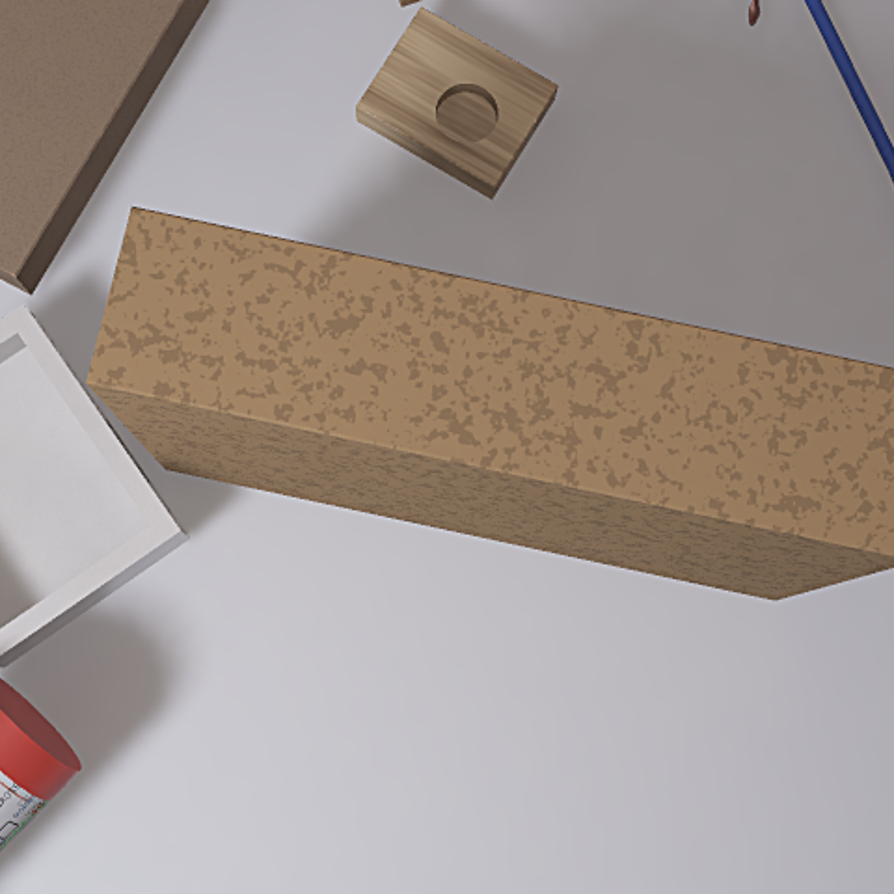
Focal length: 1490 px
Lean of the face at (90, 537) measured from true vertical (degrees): 90 deg
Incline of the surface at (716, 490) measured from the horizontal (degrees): 0 deg
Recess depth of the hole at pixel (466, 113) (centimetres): 0.9 cm
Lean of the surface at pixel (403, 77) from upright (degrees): 90 deg
